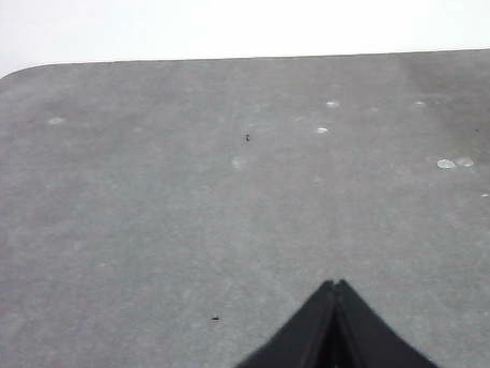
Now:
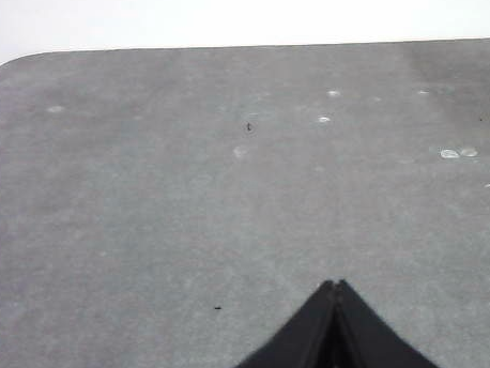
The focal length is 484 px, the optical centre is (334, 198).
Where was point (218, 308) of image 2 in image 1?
[216, 318]
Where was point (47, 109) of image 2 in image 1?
[47, 121]
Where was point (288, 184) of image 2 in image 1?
[286, 194]
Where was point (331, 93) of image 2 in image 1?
[329, 104]
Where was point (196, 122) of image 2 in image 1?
[195, 133]
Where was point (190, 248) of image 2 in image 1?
[189, 259]
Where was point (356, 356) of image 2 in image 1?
on the gripper
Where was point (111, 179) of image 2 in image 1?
[111, 190]
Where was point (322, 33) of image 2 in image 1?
[320, 45]
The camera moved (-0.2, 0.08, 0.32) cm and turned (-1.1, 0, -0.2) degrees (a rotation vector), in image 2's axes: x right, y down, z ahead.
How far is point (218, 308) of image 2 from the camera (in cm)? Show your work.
In image 1: (216, 318)
Lens distortion: small
Corrected for the turn = (216, 318) rotated by (1.1, 0, 0.2) degrees = (216, 308)
Parallax in x = 216 − 218 = -2 px, too small to triangulate
Depth by eye ≈ 28.5 cm
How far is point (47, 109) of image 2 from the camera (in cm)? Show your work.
In image 1: (47, 121)
Lens distortion: small
Corrected for the turn = (47, 121) rotated by (1.1, 0, 0.2) degrees = (46, 110)
Parallax in x = 46 − 47 = -1 px, too small to triangulate
Depth by eye ≈ 52.9 cm
